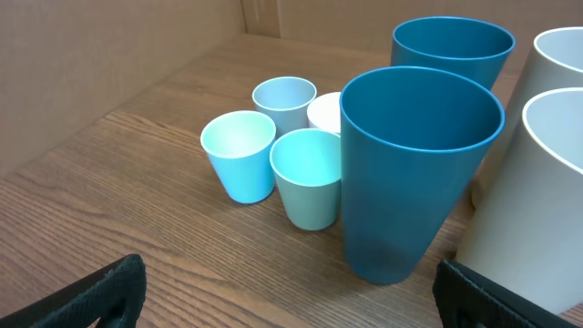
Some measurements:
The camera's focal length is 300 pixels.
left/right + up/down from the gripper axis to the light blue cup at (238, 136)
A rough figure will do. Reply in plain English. Aligning the claw with the light blue cup at (238, 136) in the gripper's own frame takes 2 inches left and 2 inches down.
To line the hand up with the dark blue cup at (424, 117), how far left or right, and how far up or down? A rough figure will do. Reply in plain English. Getting the TCP in line with the dark blue cup at (424, 117) takes 4 inches right and 0 inches up.
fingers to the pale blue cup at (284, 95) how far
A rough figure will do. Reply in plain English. The pale blue cup at (284, 95) sits 13 inches from the gripper's fingertips.
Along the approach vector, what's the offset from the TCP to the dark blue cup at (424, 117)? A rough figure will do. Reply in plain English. Moving straight along its axis, the tool tip reaches the level of the dark blue cup at (424, 117) after 6 inches.
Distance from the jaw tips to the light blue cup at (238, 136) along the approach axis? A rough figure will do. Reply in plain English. The forward offset of the light blue cup at (238, 136) from the gripper's fingertips along the gripper's pointing direction is 10 inches.
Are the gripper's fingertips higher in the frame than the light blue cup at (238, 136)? No.
